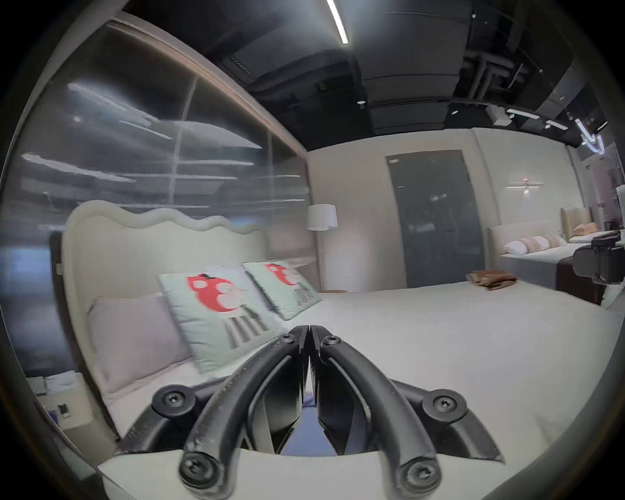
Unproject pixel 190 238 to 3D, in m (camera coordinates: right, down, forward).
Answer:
(-0.711, -0.065, 0.925)

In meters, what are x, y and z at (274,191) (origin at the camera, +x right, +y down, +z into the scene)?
(-0.449, -0.687, 2.077)

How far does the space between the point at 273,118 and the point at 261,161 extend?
0.83 meters

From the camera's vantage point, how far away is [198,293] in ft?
1.86

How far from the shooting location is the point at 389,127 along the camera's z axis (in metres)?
2.51

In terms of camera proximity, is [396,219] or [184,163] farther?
[396,219]

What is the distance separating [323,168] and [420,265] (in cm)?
232.7

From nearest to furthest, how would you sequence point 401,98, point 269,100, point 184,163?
point 184,163
point 401,98
point 269,100

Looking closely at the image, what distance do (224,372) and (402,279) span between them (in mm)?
2782

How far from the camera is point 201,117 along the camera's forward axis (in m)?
1.07

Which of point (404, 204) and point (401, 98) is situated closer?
point (401, 98)

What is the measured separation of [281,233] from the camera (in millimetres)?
2102

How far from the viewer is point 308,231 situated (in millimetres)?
2835

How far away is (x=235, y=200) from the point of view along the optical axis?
143.0 cm

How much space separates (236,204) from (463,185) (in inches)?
128.21

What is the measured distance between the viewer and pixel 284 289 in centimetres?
101.6

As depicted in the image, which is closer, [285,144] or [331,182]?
[285,144]

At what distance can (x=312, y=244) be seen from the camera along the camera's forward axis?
2.92 m

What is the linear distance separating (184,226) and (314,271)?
2121 millimetres

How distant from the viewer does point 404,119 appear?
226.2cm

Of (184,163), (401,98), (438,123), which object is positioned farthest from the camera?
(438,123)

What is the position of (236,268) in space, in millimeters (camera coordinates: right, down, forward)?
(-458, 111, 1040)

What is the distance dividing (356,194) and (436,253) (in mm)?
1595
